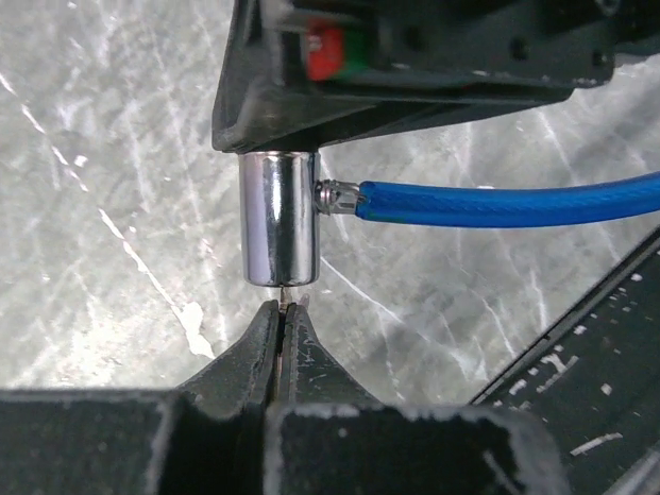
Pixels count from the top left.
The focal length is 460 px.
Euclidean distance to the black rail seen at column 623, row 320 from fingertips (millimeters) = 183
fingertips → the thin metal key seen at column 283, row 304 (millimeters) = 12
